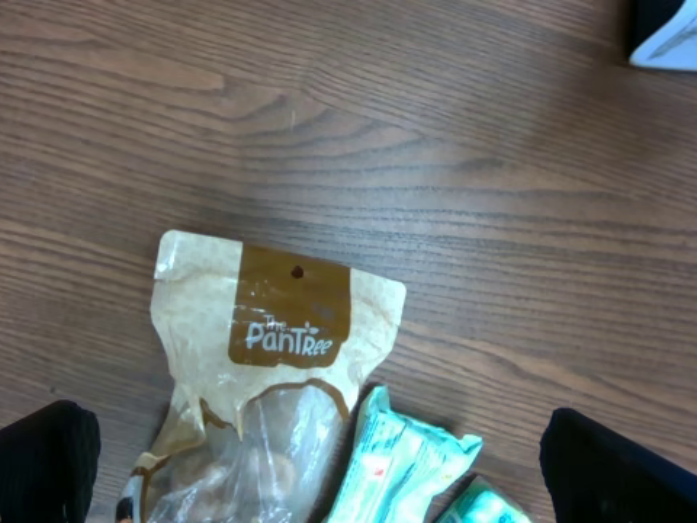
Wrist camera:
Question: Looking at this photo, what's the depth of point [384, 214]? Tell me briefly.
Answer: Estimated at 30.6 cm.

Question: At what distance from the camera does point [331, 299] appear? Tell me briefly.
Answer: Depth: 27.1 cm.

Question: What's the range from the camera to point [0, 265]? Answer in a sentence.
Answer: Point [0, 265] sits about 27.6 cm away.

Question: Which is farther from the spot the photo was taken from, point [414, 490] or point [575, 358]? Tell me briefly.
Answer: Point [575, 358].

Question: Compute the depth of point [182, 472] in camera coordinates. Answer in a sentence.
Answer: It's 25.9 cm away.

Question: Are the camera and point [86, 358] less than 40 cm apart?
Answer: yep

